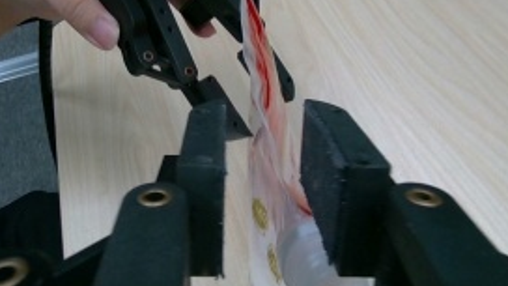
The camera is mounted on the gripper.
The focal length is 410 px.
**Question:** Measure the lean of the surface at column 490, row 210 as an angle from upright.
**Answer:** 90 deg

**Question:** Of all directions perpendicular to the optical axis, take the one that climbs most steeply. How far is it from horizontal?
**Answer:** 32 deg

